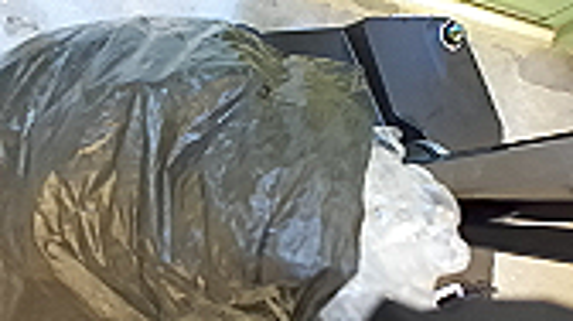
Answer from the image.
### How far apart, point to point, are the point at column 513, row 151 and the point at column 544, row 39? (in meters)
Approx. 1.184m.

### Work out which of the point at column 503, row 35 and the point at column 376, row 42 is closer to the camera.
The point at column 376, row 42.

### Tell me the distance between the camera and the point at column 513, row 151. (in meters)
Approx. 0.230m.

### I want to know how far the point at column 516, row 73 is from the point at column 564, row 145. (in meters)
Approx. 1.030m.

